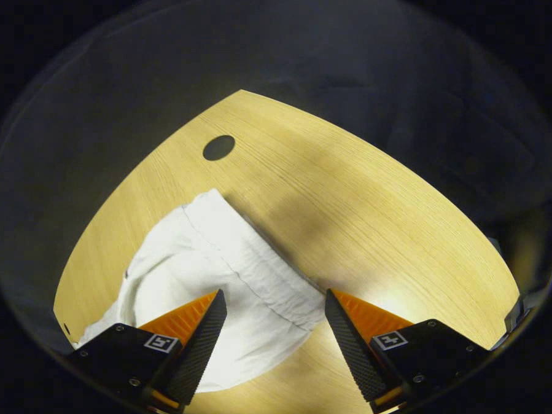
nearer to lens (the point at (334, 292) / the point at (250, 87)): the point at (334, 292)
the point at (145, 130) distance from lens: 0.295 meters
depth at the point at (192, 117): 0.352 meters
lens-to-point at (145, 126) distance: 0.288 meters
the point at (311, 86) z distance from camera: 0.442 meters
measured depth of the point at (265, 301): 0.152 meters
